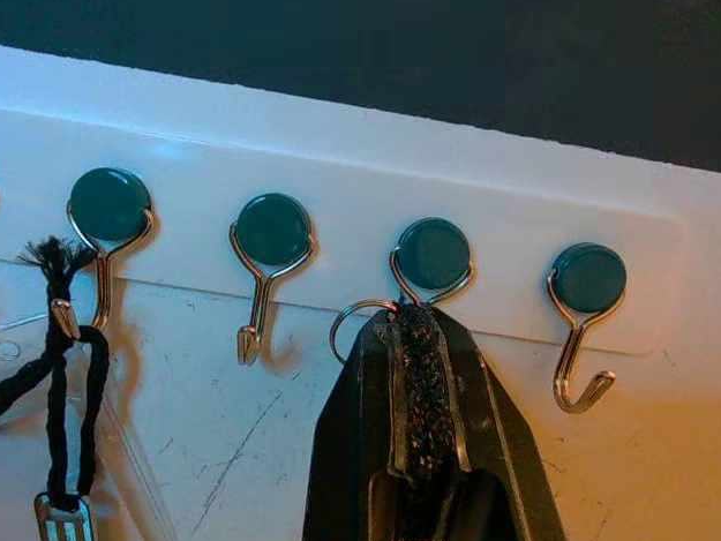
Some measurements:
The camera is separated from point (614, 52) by 11.6 cm.
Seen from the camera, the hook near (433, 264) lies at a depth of 11.9 cm.
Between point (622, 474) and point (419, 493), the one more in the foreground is point (419, 493).
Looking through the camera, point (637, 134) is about 11.9 cm away.
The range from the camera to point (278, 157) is 11.9 cm.
